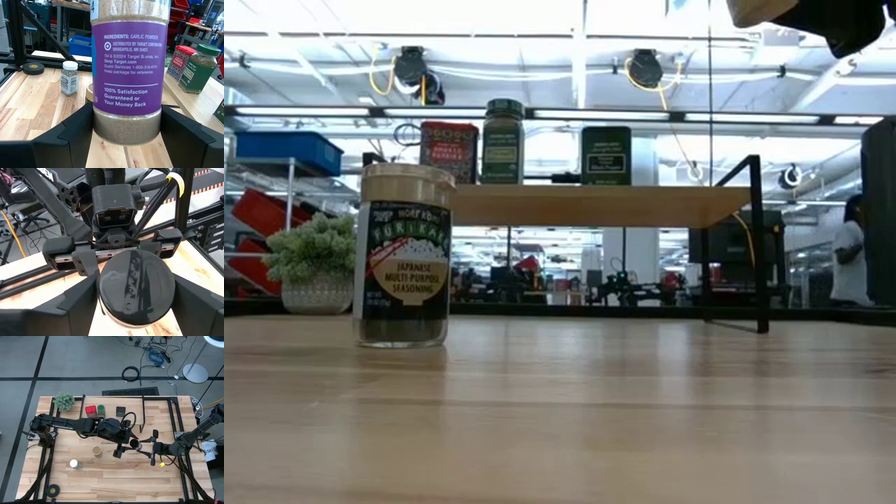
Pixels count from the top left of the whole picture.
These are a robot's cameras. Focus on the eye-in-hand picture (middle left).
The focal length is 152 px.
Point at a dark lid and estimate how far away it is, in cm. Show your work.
Position in the image: (136, 286)
Opposite edges: (99, 281), (174, 292)
Apparent span = sqrt((174 - 99)^2 + (292 - 281)^2) = 76 px
Real span ≈ 4.3 cm
Depth = focal length * real span / apparent span = 152 * 4.3 / 76 = 8.6 cm
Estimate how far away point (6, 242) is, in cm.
245.5
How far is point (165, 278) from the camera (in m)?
0.09
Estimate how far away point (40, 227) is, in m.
2.53
